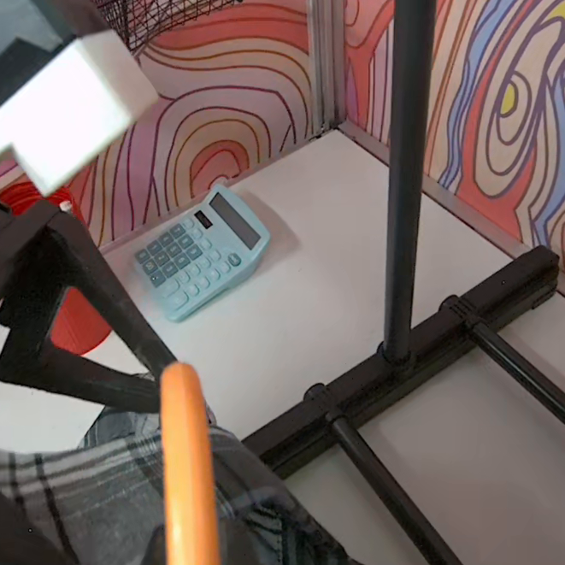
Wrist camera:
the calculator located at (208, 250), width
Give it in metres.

The calculator located at (208, 250): about 0.146 m.

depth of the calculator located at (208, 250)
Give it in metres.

I'd estimate 0.669 m.

